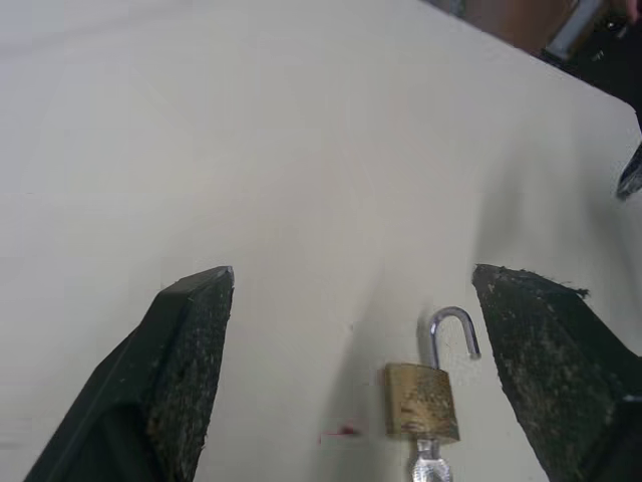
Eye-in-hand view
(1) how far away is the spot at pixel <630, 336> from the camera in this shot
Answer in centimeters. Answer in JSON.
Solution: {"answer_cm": 19.3}
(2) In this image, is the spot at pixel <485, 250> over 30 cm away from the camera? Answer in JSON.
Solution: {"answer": false}
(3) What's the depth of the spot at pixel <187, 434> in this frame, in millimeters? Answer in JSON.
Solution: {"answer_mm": 68}
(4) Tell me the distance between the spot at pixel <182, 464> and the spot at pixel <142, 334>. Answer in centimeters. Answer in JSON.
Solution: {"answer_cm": 2.3}
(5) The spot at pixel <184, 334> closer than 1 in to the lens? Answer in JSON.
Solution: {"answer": false}
